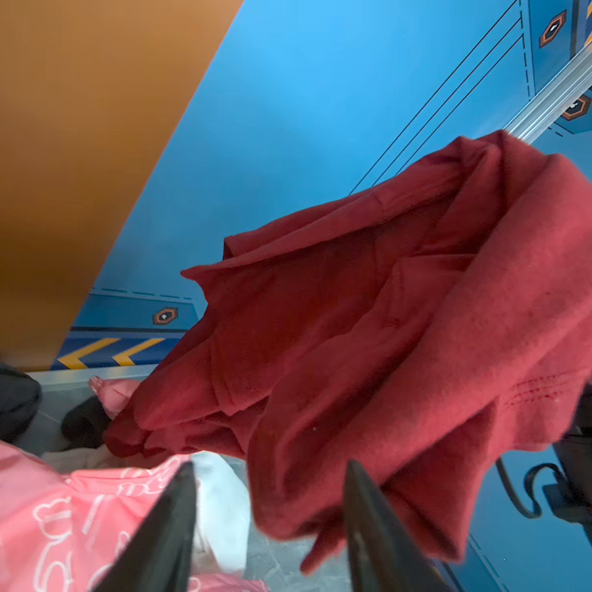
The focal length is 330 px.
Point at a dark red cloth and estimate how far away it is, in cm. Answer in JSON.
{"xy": [402, 329], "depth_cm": 18.0}
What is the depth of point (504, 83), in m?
0.55
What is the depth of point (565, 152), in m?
0.59
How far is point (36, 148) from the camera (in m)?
0.29
